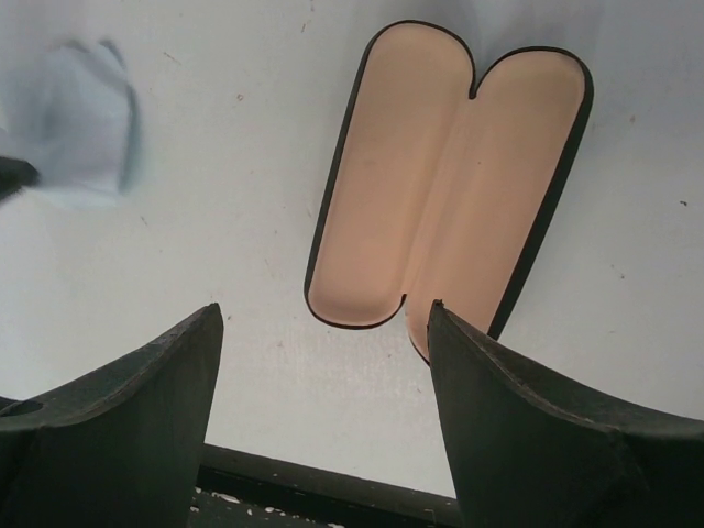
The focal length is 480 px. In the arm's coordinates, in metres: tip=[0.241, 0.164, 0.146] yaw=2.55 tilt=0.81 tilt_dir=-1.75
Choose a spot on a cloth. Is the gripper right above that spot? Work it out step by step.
Cloth: pixel (84, 121)
Where the gripper would land: (412, 258)
Gap right in the picture ≈ -0.247 m
Gap up in the picture ≈ 0.086 m
Picture right, in the arm's axes = (cos(yaw), sin(yaw)) = (cos(2.55), sin(2.55)) = (-0.830, 0.558)
Picture up, in the arm's axes = (-sin(yaw), cos(yaw)) = (-0.558, -0.830)
Move = gap right × picture right + gap up × picture up = -0.247 × (-0.830, 0.558) + 0.086 × (-0.558, -0.830) = (0.157, -0.209) m
New position = tip + move = (0.241, 0.164) + (0.157, -0.209) = (0.398, -0.045) m
Distance to move = √(0.157² + (-0.209)²) = 0.261 m
Lined up (within 0.02 m)? 0.261 ≥ 0.02, so no
